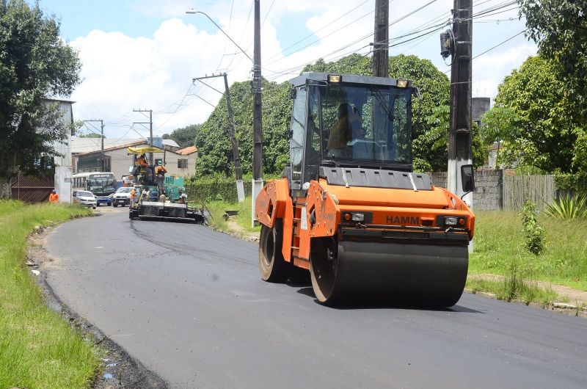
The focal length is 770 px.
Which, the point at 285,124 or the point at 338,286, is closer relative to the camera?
the point at 338,286

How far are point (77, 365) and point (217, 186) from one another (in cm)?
5022

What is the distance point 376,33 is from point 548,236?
266 inches

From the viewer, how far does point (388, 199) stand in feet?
33.8

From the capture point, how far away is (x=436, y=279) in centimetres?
1014

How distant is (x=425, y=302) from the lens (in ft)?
34.7

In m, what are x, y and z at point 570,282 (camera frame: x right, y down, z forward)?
(5.01, 1.60, 13.93)

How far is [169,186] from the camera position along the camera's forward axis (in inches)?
1508

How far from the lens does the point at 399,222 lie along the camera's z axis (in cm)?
998

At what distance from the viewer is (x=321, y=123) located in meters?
11.8

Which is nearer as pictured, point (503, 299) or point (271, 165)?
point (503, 299)

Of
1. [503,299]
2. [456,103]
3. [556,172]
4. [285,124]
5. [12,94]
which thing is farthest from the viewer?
[285,124]

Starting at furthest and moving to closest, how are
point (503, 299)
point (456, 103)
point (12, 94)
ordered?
point (12, 94) > point (456, 103) > point (503, 299)

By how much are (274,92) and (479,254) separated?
52064 millimetres

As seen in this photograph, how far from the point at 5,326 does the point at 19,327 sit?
147 millimetres

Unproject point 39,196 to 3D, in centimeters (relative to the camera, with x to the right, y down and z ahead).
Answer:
(-1815, 13, 5509)

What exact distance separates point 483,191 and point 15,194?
3757 centimetres

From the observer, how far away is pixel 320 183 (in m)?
11.1

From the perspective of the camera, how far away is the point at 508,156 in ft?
120

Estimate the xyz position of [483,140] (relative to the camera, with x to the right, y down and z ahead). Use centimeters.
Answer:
(754, -213, 3047)

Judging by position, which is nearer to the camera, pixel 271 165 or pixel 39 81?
pixel 39 81

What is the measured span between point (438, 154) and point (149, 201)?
614 inches

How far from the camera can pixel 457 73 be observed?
17125 millimetres
